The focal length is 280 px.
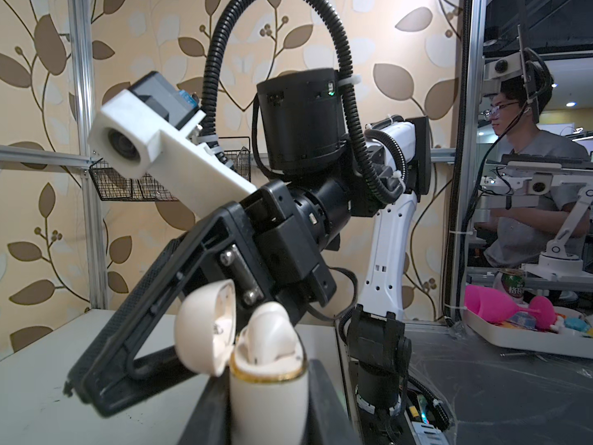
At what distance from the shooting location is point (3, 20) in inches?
20.99

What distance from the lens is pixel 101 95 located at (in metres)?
0.75

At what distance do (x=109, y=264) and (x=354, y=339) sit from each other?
2.544 ft

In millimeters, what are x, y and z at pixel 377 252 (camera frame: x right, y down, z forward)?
(122, 43, 440)

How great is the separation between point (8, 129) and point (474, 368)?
107.5 cm

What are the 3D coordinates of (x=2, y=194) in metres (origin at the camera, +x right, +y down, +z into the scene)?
(-0.639, -0.057, 0.533)

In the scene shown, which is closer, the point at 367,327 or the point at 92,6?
the point at 367,327

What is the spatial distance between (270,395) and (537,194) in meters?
0.90

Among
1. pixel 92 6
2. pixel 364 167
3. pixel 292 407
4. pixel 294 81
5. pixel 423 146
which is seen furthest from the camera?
pixel 92 6

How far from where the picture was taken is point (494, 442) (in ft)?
1.33

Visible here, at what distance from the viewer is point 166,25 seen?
0.72 metres

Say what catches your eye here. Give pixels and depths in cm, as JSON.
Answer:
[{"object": "case", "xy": [266, 408], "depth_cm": 6.5}]

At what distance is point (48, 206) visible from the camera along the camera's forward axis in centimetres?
64.0

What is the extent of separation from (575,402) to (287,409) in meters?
0.66

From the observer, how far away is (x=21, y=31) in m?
0.57

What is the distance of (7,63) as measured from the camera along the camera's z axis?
543 mm

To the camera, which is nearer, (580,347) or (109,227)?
(580,347)

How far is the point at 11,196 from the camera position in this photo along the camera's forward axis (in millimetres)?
552
